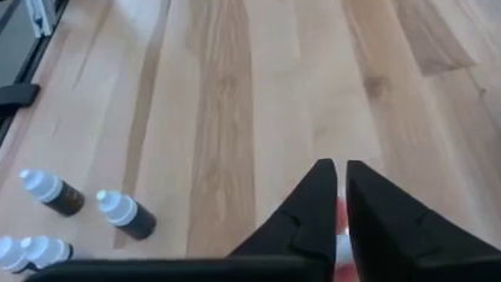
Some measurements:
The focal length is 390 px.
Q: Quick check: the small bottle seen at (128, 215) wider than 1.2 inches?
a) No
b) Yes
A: a
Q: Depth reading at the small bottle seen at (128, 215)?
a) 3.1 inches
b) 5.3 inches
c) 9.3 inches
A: c
